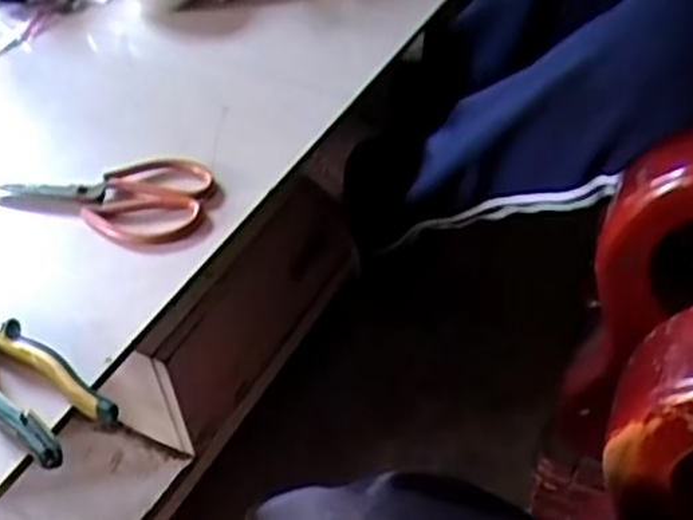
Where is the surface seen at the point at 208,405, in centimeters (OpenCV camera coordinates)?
(-15.8, 16.6, 88.9)

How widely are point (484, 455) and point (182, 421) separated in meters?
0.398

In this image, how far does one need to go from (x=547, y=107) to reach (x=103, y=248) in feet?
1.263

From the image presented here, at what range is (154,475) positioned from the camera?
0.890 meters

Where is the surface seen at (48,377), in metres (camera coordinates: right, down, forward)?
(-0.211, 0.083, 0.555)

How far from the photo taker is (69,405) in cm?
54.5

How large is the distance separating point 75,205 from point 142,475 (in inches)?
14.03

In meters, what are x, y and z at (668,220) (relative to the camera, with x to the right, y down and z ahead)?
(0.231, -0.028, 0.550)

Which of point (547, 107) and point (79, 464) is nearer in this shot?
point (547, 107)

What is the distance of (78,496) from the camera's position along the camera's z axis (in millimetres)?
873

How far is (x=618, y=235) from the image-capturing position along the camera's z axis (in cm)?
57.8

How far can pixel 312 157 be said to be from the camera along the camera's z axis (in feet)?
3.017

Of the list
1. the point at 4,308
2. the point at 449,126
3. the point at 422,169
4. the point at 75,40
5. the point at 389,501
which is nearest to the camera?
the point at 389,501

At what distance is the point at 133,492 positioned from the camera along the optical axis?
0.868 meters

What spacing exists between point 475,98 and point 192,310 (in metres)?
0.374

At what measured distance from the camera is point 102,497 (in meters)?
0.868

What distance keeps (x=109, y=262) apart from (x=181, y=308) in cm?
17.9

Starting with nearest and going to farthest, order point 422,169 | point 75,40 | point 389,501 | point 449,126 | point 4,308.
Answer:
point 389,501 < point 4,308 < point 449,126 < point 422,169 < point 75,40

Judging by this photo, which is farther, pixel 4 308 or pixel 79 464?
pixel 79 464

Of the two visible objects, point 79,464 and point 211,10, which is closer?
point 79,464

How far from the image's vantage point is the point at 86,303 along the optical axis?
2.044 ft

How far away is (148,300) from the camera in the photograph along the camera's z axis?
62.6 cm
